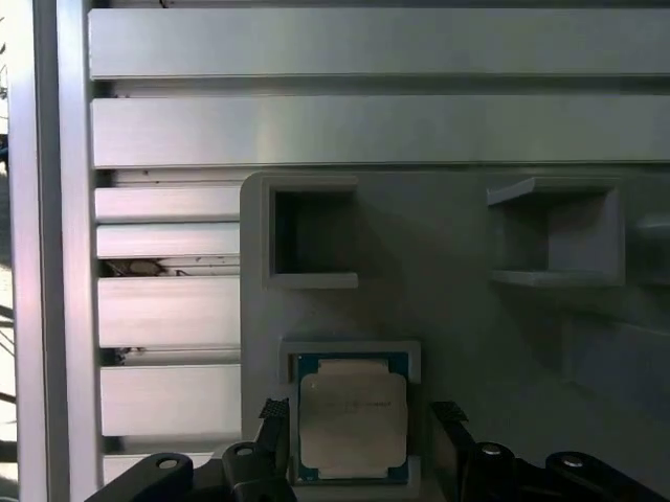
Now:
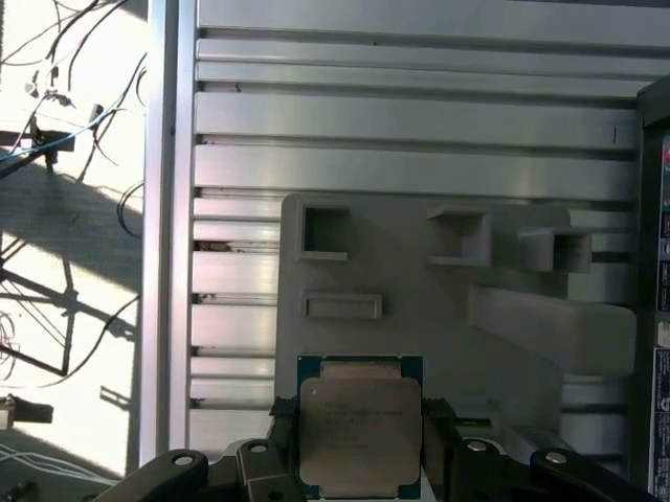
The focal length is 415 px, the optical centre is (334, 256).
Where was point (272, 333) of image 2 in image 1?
[237, 408]
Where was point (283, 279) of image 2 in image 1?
[247, 319]
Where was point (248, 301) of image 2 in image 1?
[197, 357]
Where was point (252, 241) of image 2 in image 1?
[201, 255]
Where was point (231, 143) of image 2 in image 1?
[155, 94]
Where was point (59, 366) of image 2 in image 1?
hidden
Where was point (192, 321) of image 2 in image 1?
[102, 394]
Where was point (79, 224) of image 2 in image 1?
hidden
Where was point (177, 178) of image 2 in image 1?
[65, 155]
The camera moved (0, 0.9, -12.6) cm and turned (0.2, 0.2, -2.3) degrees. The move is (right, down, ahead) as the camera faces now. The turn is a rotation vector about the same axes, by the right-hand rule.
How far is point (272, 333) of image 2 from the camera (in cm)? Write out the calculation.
Same point in image 1: (237, 408)
Lens distortion: small
With the camera's turn undone = (237, 408) rotated by (-0.2, -0.2, 2.3) degrees = (229, 406)
Shift in y = 406 - 333 = 73 px
Pixels from centre = 406 - 256 = 150 px
Depth = (focal length × move down - pixels from centre × move ahead) / shift = (415 × 0.9 - 150 × (-12.6)) / 73 = (373.5 - (-1890)) / 73 = 2263.5 / 73 = 31.0 cm
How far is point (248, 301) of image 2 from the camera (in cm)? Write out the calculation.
Same point in image 1: (197, 357)
Lens distortion: small
With the camera's turn undone = (197, 357) rotated by (-0.2, -0.2, 2.3) degrees = (191, 353)
Shift in x = 191 - 248 = -57 px
Pixels from centre = 191 - 334 = -143 px
Depth = (focal length × move right - pixels from centre × move ahead) / shift = (415 × 0 - (-143) × (-12.6)) / (-57) = (0 - 1801.8) / (-57) = -1801.8 / (-57) = 31.6 cm
